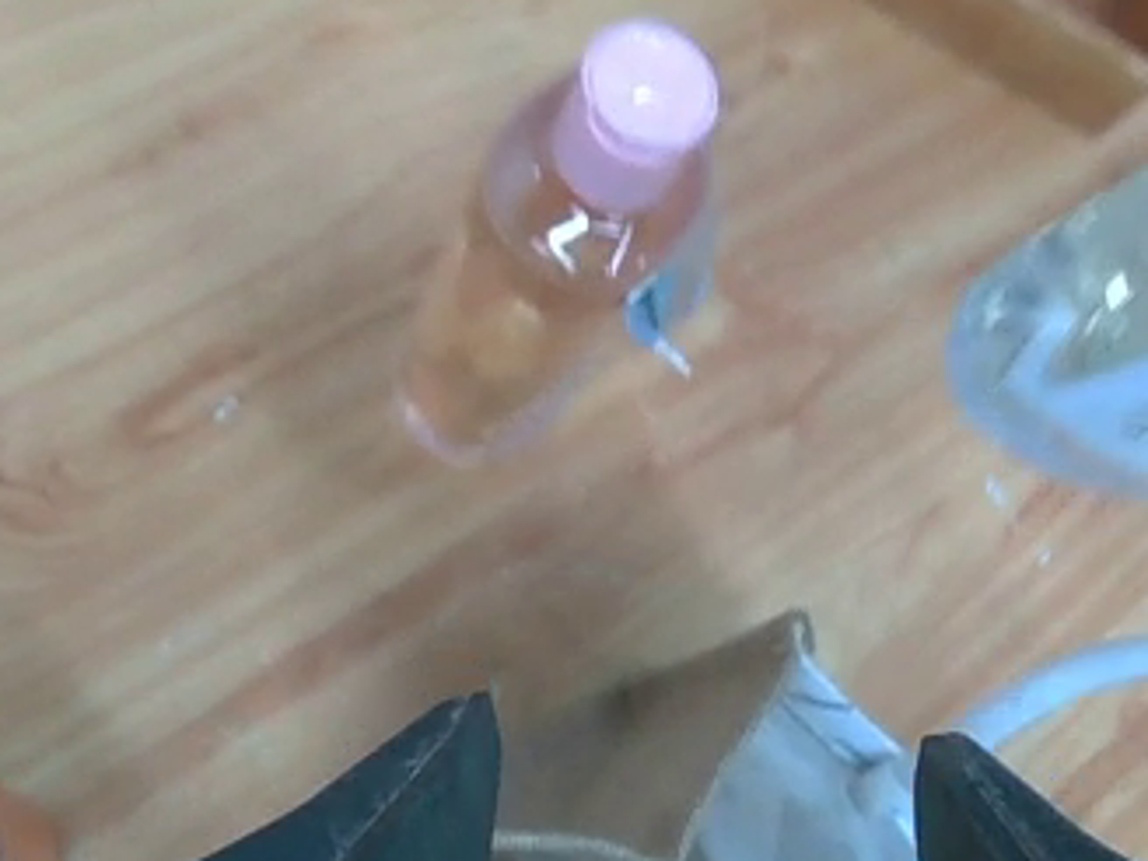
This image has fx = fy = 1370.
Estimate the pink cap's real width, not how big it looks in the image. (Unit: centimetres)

It's about 3.0 cm across.

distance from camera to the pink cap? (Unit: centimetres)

29.1 cm, roughly.

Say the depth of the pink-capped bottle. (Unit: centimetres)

Its depth is about 30.4 cm.

